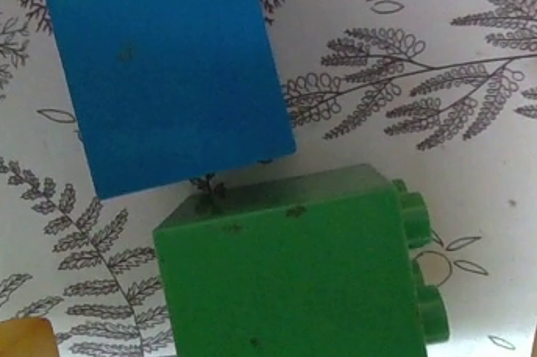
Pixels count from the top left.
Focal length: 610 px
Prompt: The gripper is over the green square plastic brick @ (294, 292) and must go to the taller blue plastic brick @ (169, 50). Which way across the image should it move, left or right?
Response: left

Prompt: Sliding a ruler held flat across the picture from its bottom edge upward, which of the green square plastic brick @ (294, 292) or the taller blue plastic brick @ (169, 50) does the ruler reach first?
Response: the green square plastic brick

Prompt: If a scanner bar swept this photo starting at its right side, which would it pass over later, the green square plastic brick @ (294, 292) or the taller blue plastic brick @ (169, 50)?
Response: the taller blue plastic brick

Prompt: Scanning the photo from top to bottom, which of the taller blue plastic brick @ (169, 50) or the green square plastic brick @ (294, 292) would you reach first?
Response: the taller blue plastic brick

